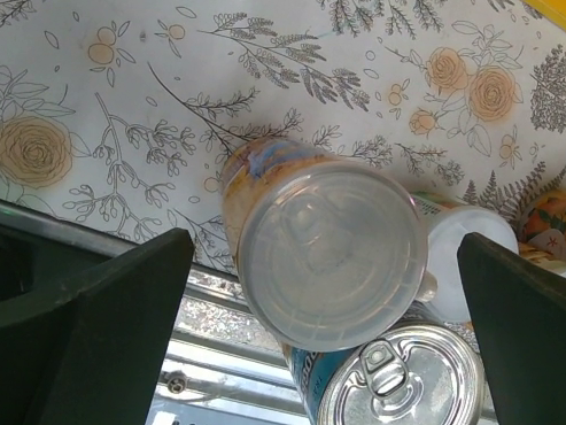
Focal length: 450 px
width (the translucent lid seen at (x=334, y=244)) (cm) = 6.4
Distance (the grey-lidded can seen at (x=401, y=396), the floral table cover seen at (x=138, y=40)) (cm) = 23.0
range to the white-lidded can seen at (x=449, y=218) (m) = 0.245
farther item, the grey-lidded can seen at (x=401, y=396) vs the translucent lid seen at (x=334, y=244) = grey-lidded can
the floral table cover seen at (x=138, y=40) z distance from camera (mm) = 245
